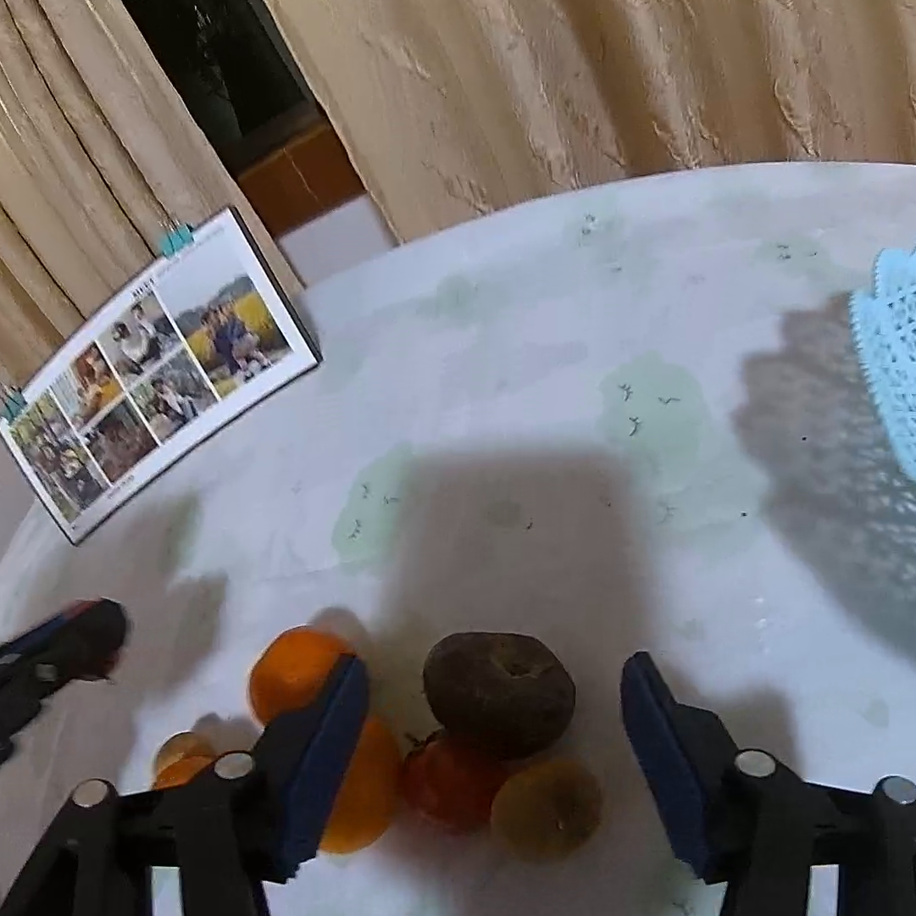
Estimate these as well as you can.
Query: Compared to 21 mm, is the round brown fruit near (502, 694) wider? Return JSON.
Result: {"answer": true}
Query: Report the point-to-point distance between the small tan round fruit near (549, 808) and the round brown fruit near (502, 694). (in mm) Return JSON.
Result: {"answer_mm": 30}
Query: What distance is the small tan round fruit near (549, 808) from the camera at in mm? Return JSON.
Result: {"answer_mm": 105}
